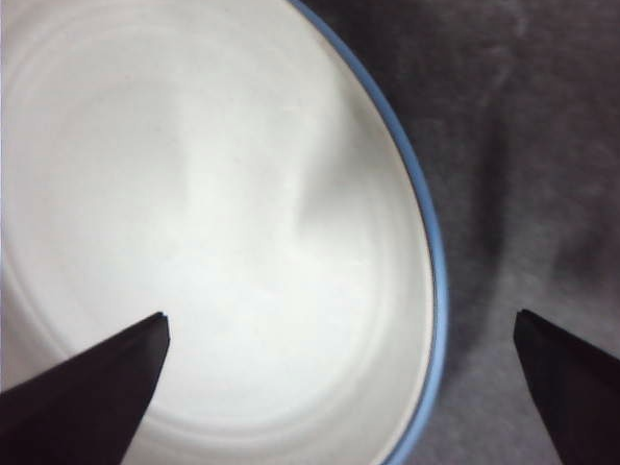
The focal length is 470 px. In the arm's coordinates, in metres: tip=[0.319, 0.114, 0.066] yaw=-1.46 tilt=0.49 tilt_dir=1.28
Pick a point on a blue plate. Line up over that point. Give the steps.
Blue plate: at (421, 216)
Going straight down, the gripper lands at: (388, 289)
Offset right in the picture: about 0.010 m
Offset up in the picture: about 0.025 m
Picture right, in the arm's axes = (cos(yaw), sin(yaw)) = (cos(-1.46), sin(-1.46)) = (0.111, -0.994)
Picture up, in the arm's axes = (-sin(yaw), cos(yaw)) = (0.994, 0.111)
Move = offset right * picture right + offset up * picture up = 0.010 * (0.111, -0.994) + 0.025 * (0.994, 0.111) = (0.026, -0.007) m
New position = tip + move = (0.319, 0.114) + (0.026, -0.007) = (0.345, 0.107) m
Length of the move = sqrt(0.026^2 + (-0.007)^2) = 0.027 m
Already lined up (within 0.02 m)? 0.027 >= 0.02, so no
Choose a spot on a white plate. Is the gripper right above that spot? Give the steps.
White plate: at (207, 172)
Going straight down, the gripper lands at: (388, 289)
Offset right in the picture: about -0.074 m
Offset up in the picture: about 0.033 m
Picture right, in the arm's axes = (cos(yaw), sin(yaw)) = (cos(-1.46), sin(-1.46)) = (0.111, -0.994)
Picture up, in the arm's axes = (-sin(yaw), cos(yaw)) = (0.994, 0.111)
Move = offset right * picture right + offset up * picture up = -0.074 * (0.111, -0.994) + 0.033 * (0.994, 0.111) = (0.025, 0.077) m
New position = tip + move = (0.319, 0.114) + (0.025, 0.077) = (0.344, 0.191) m
Length of the move = sqrt(0.025^2 + 0.077^2) = 0.081 m
Lined up (within 0.02 m)? 0.081 >= 0.02, so no
